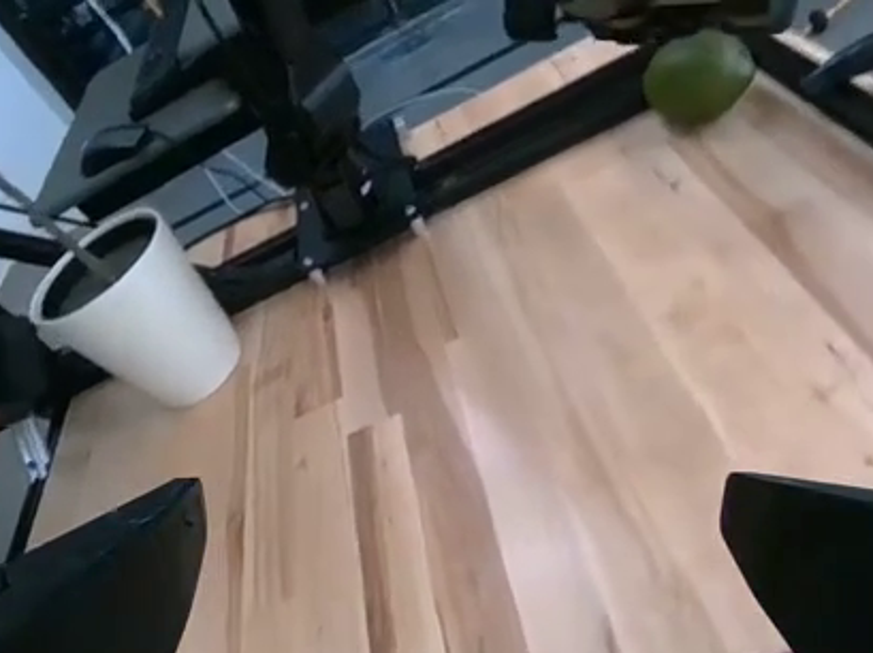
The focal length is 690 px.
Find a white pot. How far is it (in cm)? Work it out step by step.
Position in the image: (146, 327)
Endpoints: (90, 360), (197, 276)
Span in the image = √((197 − 90)² + (360 − 276)²) = 136 px
Actual span ≈ 11.1 cm
Depth = focal length × actual span / span in the image = 690 × 11.1 / 136 = 56.3 cm
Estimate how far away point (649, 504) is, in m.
0.369
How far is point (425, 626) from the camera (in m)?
0.381
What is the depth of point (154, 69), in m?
1.070
